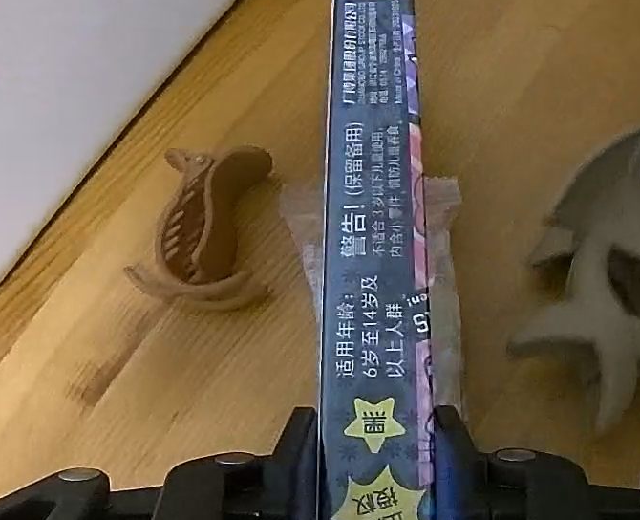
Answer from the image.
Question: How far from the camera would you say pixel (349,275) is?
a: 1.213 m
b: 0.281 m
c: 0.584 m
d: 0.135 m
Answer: d

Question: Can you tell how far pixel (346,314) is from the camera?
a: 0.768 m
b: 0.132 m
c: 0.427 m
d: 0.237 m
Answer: b

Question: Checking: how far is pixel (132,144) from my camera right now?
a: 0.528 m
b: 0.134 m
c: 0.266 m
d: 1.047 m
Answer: c

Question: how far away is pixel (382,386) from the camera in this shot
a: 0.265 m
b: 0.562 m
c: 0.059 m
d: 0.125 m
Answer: d

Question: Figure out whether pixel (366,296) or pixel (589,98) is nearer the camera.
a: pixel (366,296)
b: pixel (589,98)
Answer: a

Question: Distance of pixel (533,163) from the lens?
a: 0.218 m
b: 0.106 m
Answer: a

